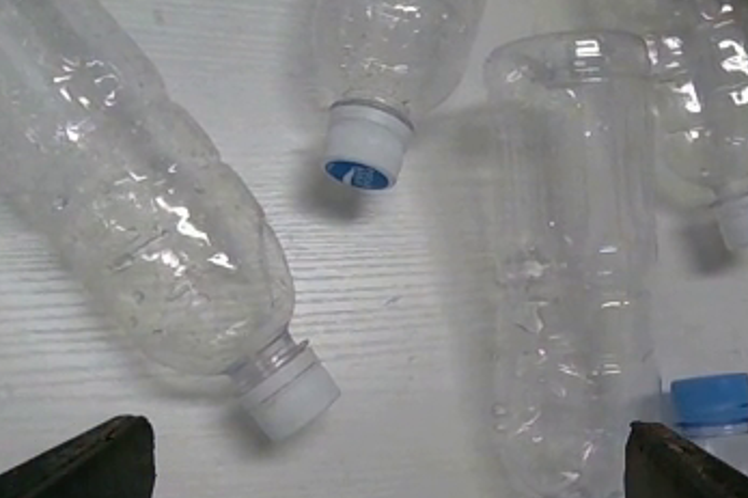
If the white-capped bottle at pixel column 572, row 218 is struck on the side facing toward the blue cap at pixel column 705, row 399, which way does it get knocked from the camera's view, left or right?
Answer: Left.
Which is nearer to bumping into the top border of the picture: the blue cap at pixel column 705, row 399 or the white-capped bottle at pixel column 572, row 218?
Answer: The white-capped bottle.
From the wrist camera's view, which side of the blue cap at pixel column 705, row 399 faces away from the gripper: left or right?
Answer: Right.
